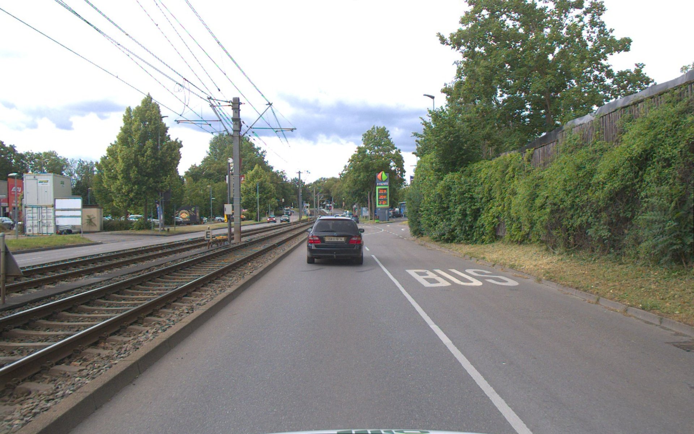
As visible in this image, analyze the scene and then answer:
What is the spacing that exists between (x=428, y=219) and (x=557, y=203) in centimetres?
1498

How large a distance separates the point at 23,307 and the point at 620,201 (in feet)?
38.1

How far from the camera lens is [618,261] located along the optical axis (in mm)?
12785

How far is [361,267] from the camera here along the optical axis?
1782cm

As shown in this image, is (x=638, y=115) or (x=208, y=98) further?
(x=208, y=98)

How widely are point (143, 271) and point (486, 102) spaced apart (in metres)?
18.6

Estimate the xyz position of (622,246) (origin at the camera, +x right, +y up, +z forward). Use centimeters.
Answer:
(598, -70, 1295)

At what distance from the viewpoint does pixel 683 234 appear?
33.9 ft

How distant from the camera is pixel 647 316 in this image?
8.84 metres

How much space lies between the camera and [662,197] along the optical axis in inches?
423

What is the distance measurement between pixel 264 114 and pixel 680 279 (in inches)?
979

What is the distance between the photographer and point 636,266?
39.0 ft

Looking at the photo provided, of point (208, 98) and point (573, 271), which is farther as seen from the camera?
point (208, 98)

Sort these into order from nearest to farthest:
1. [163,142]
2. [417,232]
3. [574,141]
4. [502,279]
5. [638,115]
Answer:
[638,115]
[502,279]
[574,141]
[417,232]
[163,142]

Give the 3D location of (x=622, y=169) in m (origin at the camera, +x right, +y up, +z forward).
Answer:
(5.46, 0.85, 11.80)

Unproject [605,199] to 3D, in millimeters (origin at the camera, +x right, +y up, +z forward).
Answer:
(5486, 289, 12649)

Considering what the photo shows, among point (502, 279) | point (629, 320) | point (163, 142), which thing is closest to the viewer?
point (629, 320)

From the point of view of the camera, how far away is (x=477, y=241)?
2562 centimetres

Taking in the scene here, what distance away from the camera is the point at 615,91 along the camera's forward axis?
1110 inches

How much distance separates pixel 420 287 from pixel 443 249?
44.6 ft

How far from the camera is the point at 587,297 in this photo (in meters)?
10.9

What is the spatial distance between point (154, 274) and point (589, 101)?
18123 millimetres
